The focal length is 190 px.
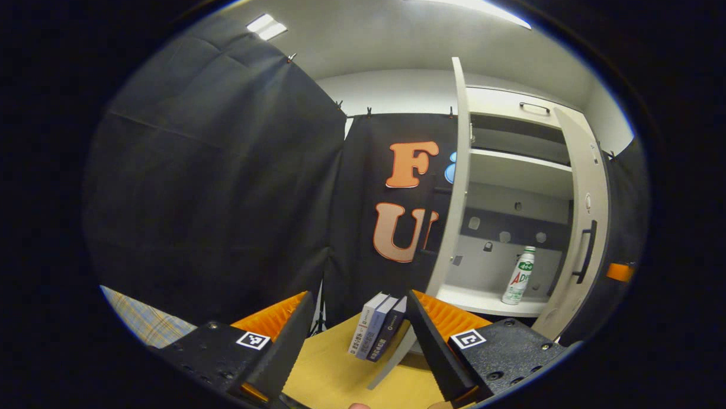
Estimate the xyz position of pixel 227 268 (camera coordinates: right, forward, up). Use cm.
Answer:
(-47.5, 50.4, -25.5)

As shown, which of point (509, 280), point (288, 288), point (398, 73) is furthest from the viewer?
point (398, 73)

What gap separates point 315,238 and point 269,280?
35.7cm

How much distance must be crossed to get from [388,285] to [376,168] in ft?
2.508

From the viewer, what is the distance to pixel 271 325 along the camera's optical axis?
0.271 ft

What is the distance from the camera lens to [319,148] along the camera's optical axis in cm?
96.6

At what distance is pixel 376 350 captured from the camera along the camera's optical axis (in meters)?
0.469

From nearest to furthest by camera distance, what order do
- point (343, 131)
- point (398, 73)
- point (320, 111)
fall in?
point (320, 111) → point (343, 131) → point (398, 73)

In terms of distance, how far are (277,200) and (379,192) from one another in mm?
559

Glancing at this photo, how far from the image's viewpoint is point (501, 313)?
0.305 metres

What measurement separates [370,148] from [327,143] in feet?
0.928

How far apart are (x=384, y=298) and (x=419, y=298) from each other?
0.561m

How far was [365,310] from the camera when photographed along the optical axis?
0.507 metres

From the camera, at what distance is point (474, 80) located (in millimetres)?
1264

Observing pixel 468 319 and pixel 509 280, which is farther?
pixel 509 280

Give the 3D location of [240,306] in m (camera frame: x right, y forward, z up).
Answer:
(-0.479, 0.519, -0.448)

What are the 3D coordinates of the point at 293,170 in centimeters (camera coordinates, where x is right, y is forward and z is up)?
(-31.2, 79.8, 17.4)

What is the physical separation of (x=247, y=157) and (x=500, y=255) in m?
1.020

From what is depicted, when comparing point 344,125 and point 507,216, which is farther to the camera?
point 344,125

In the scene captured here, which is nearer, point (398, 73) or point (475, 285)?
point (475, 285)

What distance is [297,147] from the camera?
810mm

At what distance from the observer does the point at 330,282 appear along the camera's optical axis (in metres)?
1.007

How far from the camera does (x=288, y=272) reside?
30.53 inches
